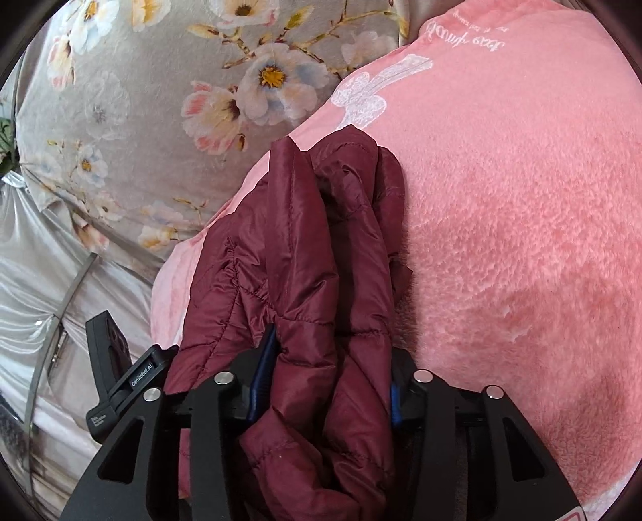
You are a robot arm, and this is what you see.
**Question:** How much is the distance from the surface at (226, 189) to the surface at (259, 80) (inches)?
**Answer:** 13.9 in.

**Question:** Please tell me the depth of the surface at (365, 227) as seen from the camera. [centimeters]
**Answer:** 12.1 cm.

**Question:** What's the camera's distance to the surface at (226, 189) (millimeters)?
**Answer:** 693 mm.

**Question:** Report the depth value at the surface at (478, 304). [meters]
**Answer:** 0.092 m.

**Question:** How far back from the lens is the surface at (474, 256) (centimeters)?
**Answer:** 10.3 cm.

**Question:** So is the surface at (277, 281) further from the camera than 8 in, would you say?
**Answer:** No.

